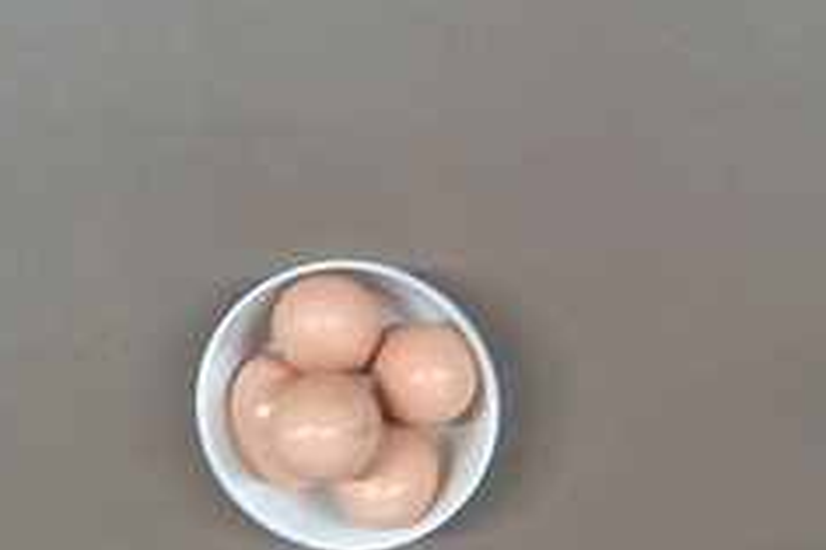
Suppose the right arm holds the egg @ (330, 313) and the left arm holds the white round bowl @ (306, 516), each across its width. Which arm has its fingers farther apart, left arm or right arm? Left arm.
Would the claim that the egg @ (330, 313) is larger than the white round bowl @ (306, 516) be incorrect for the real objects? Yes.
